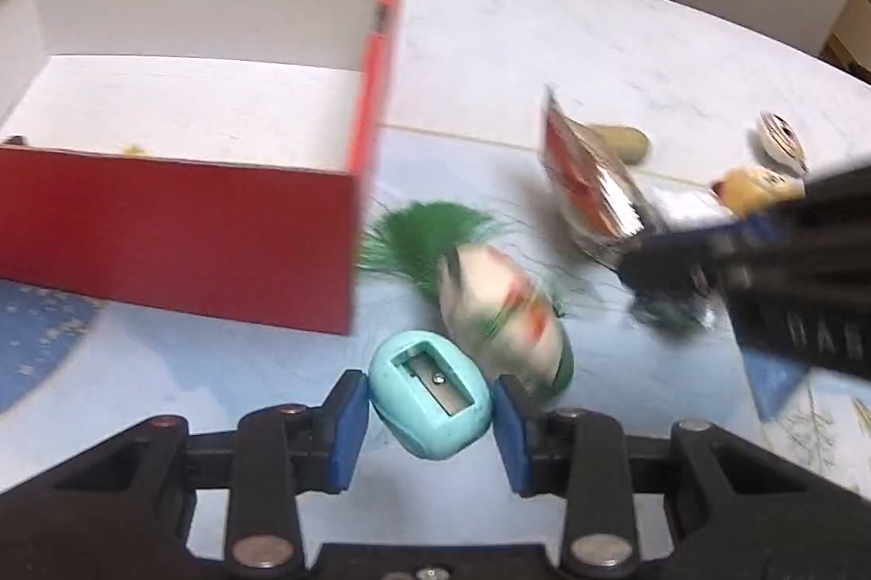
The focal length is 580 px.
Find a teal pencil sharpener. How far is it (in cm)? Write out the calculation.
Location: (431, 395)
Edges: (389, 338), (468, 445)
Apparent span = √((468 − 389)² + (445 − 338)²) = 133 px
Actual span ≈ 3.7 cm
Depth = focal length × actual span ÷ apparent span = 580 × 3.7 ÷ 133 = 16.1 cm
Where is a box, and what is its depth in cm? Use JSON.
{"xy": [187, 79], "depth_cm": 36.5}
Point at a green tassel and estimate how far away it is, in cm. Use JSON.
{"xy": [406, 242], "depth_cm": 31.0}
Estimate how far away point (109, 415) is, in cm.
22.4
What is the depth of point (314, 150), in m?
0.34
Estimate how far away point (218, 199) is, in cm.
19.3
